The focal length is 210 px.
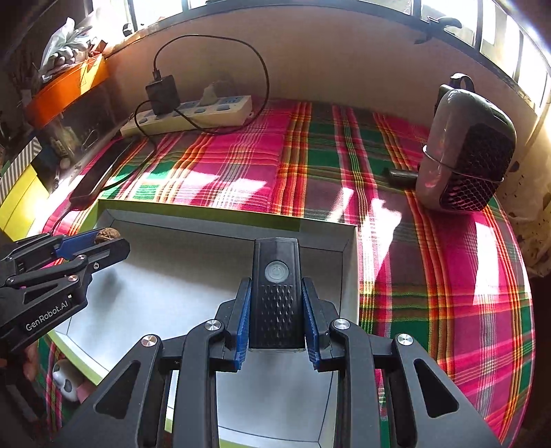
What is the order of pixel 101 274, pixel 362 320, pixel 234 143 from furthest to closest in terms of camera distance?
1. pixel 234 143
2. pixel 101 274
3. pixel 362 320

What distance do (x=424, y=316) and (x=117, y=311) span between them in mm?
248

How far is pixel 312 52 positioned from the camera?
0.264 m

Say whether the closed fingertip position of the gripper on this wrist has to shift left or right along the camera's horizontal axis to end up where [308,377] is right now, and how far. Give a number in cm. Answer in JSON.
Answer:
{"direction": "right", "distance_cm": 2.0}

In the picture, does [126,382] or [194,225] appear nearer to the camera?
[126,382]

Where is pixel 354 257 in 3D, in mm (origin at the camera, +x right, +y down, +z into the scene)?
(49, 17, 124)

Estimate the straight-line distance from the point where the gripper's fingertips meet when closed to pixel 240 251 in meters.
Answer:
0.047

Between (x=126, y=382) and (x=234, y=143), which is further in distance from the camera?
(x=234, y=143)

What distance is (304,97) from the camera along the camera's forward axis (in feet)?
1.118

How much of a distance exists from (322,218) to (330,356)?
13.1cm

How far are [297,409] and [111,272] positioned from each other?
0.624 ft

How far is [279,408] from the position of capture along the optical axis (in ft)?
0.319

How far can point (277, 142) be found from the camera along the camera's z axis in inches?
10.02

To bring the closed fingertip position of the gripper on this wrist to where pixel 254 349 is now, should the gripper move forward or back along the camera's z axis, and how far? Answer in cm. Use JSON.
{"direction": "back", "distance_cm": 3.9}

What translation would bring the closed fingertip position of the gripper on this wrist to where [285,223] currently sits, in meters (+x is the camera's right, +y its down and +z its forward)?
(0.006, -0.042, 0.011)

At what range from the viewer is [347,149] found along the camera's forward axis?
0.803 feet

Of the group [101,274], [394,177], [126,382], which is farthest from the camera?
[394,177]

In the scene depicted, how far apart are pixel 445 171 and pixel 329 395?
198 millimetres

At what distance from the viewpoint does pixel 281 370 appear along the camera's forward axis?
0.368 feet

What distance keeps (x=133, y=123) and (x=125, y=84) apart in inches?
7.22

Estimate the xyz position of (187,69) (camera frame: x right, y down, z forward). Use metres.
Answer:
(-0.179, -0.328, 0.310)

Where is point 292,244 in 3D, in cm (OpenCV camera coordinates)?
(1.0, 0.8, 12.2)

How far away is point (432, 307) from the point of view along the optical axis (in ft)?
0.419

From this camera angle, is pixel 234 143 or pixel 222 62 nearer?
pixel 234 143

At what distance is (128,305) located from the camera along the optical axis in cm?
13.5

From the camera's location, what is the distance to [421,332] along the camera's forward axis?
0.387 ft

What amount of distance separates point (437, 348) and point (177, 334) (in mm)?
196
